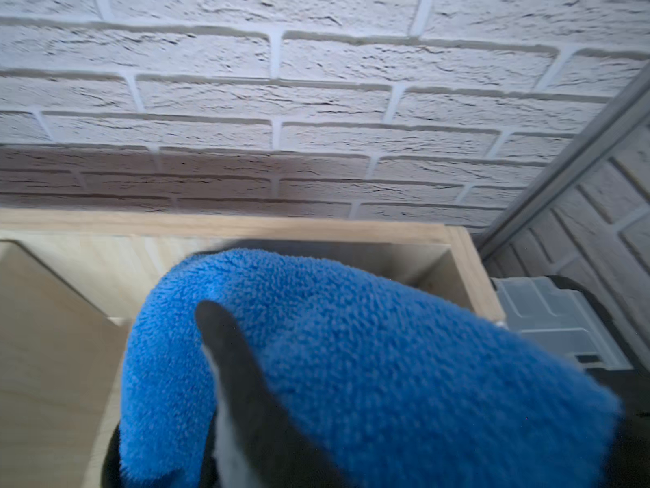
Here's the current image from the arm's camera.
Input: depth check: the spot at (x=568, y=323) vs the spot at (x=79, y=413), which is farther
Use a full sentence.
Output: Comparing how far the spot at (x=568, y=323) and the spot at (x=79, y=413) are from the camera, the farther is the spot at (x=568, y=323).
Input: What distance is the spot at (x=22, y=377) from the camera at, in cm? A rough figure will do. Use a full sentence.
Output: The depth at the spot at (x=22, y=377) is 10 cm.
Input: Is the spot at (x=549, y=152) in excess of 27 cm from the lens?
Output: yes
